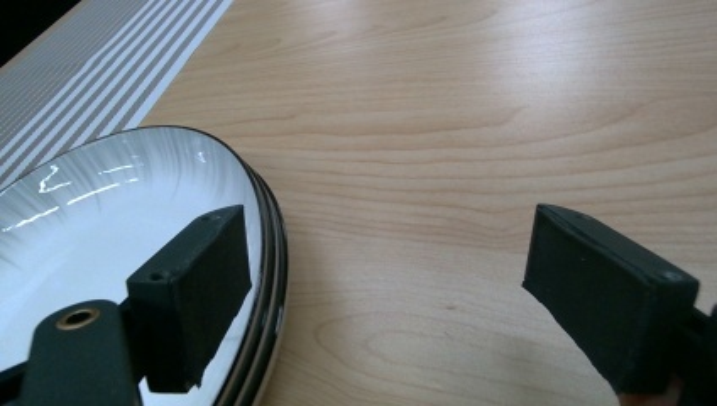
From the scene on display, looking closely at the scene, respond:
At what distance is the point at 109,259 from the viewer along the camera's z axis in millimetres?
180

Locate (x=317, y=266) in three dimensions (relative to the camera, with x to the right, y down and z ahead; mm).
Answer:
(-19, 29, 168)

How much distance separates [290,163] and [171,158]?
0.203 ft

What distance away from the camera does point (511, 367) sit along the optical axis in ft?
0.409

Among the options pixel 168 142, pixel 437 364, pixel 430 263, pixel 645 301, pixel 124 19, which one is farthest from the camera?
pixel 124 19

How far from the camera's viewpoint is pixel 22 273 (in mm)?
183

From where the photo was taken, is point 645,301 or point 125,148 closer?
point 645,301

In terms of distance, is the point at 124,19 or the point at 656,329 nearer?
the point at 656,329

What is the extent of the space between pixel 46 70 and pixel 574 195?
20.89 inches

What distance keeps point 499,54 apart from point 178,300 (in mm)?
220

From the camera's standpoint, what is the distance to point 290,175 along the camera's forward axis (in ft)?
0.681

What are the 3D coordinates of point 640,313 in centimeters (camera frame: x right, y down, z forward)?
(4.8, 1.9, 6.2)

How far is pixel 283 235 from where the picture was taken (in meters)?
0.131

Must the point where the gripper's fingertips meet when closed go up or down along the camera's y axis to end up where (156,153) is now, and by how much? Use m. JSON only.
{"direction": "up", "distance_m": 0.031}

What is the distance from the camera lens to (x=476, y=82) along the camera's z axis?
0.210 m

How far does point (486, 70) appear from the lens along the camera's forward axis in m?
0.214

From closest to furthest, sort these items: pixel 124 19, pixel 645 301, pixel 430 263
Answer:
pixel 645 301, pixel 430 263, pixel 124 19

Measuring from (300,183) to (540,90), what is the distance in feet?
0.451

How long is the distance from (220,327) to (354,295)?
8.1 centimetres

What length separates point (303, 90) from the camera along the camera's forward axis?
25.2 centimetres

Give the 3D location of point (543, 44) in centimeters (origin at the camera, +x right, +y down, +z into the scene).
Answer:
(10.9, -9.2, 21.3)

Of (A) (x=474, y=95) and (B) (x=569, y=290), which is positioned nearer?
(B) (x=569, y=290)

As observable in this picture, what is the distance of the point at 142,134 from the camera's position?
0.595 ft

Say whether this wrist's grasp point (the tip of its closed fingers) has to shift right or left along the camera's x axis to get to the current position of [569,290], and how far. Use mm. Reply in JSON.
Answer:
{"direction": "right", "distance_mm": 37}

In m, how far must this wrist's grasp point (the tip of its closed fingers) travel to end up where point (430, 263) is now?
0.051

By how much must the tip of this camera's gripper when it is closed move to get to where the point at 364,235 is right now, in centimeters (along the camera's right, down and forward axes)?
(-0.6, 0.9, 5.9)

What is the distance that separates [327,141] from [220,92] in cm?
11.9
